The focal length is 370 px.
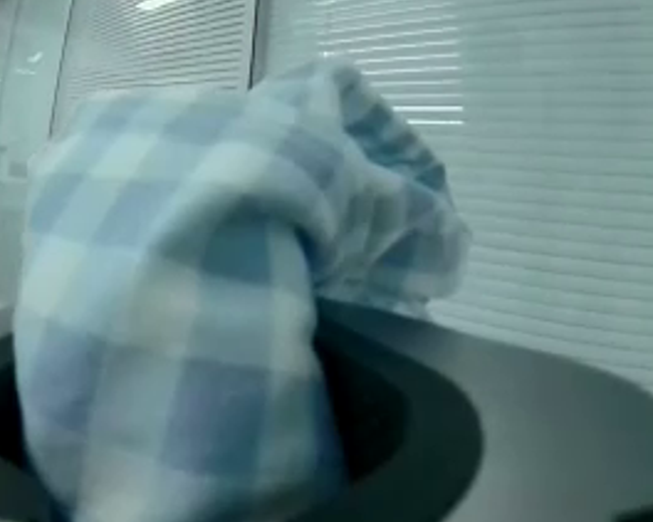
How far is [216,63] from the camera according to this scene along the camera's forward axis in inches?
29.72

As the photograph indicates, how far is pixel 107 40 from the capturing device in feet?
3.140

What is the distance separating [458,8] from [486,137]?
8.13 inches

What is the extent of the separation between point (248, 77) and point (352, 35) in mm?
235

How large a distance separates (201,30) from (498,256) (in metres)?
0.784

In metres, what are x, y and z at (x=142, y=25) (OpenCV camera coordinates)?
(-0.516, -0.681, 0.860)

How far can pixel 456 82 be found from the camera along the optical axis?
56.5 centimetres

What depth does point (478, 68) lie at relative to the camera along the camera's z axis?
0.544 metres

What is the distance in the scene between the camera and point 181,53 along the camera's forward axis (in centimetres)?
80.2

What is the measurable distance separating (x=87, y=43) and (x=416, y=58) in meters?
1.195

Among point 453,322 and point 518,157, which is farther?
point 453,322

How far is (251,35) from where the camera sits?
2.256 feet

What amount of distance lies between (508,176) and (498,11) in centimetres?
24.5

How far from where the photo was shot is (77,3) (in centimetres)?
103.5

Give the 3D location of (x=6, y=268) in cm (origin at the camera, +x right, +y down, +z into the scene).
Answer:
(-164.1, 18.4, 158.1)

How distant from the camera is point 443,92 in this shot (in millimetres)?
577

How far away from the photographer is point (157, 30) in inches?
32.89

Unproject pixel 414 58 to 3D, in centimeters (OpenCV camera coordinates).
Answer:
(16.4, -31.4, 58.3)

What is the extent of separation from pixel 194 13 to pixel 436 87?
0.635 metres
